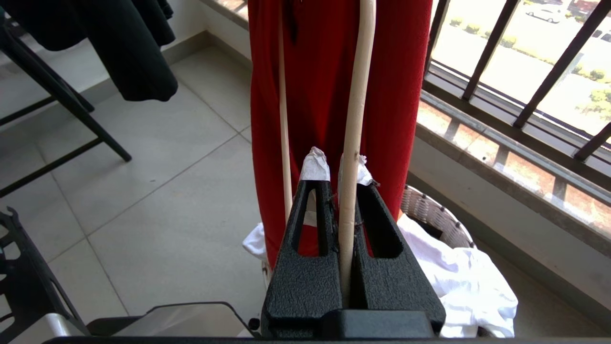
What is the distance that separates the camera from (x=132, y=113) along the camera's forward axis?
1.37 metres

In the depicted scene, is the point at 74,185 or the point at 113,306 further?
the point at 74,185

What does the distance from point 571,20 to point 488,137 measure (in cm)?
27.6

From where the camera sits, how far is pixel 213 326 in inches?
23.29

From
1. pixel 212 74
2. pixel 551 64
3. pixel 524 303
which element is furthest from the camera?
pixel 212 74

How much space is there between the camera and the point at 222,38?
4.892 feet

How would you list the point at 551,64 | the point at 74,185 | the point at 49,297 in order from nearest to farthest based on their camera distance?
1. the point at 49,297
2. the point at 551,64
3. the point at 74,185

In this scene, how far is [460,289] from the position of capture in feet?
1.58

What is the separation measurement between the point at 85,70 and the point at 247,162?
2.832 feet

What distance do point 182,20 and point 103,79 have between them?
0.45 metres

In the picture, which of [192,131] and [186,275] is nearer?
[186,275]

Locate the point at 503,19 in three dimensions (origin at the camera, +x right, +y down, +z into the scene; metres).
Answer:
(0.398, -0.306, 0.617)

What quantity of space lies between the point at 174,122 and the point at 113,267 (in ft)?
2.05

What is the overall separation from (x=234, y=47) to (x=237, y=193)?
748 mm

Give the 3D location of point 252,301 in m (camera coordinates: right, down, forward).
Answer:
(-0.150, 0.357, 0.853)

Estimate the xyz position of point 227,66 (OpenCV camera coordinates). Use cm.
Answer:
(-38.6, -51.9, 151.8)

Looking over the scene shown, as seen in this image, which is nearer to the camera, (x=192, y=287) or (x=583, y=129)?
(x=583, y=129)

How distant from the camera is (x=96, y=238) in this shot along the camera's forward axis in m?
1.01

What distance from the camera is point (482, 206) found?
824 millimetres

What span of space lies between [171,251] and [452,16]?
102.3 centimetres

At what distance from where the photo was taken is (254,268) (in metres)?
0.91

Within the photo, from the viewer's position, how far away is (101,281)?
927 millimetres

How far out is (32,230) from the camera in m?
1.06
